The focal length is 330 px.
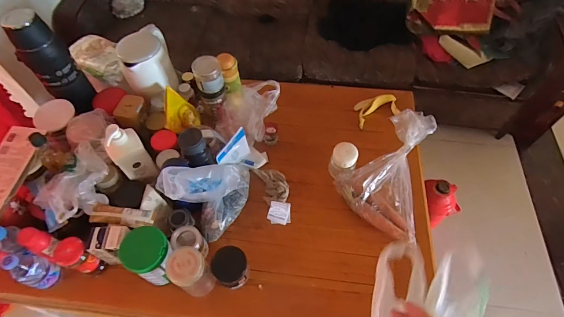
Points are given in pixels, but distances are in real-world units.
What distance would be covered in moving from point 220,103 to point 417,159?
634 mm

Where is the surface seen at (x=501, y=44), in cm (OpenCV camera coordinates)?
(95.7, -49.7, 143.5)

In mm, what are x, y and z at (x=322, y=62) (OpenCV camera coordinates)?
(187, -448, 1527)

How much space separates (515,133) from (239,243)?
60.21 inches

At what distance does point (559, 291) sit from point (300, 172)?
1.151 m

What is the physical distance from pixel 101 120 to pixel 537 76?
1700 millimetres

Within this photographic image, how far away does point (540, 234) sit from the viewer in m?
1.440

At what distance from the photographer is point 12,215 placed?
80.4 cm

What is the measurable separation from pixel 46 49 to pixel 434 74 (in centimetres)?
146.8

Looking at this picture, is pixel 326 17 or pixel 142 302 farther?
pixel 326 17

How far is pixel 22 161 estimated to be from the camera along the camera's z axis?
82.8cm

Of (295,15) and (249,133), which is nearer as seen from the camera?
(249,133)

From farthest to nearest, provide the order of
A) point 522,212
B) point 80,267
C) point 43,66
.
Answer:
point 522,212 → point 43,66 → point 80,267

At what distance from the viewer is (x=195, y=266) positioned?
2.344 ft

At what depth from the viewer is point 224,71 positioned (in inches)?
39.74

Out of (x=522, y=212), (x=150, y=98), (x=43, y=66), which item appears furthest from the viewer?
(x=522, y=212)

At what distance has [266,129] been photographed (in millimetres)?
1011

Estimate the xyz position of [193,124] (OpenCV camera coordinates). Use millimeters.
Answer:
(-286, -111, 1059)

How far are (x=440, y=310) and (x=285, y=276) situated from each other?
45.8cm

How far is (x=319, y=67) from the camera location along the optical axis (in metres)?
1.515

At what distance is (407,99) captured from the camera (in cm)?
114.9

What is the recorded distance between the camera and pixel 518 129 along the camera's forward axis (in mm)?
1620
